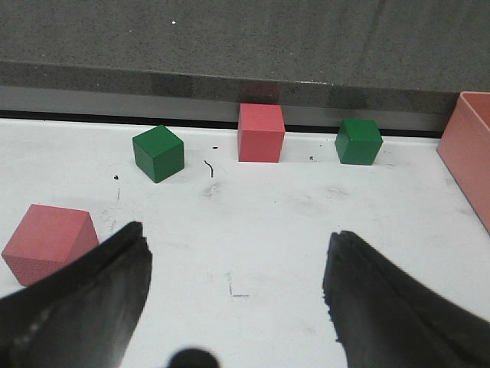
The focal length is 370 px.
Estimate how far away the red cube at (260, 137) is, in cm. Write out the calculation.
Physical span ~ 8.2 cm
Edges: (259, 161), (262, 104)
Apparent span = sqrt((262 - 259)**2 + (161 - 104)**2) = 57 px
Distance from the camera = focal length * physical span / apparent span = 370 * 8.2 / 57 = 53.2 cm
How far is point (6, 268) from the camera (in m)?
0.391
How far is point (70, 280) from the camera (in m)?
0.078
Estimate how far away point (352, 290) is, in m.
0.099
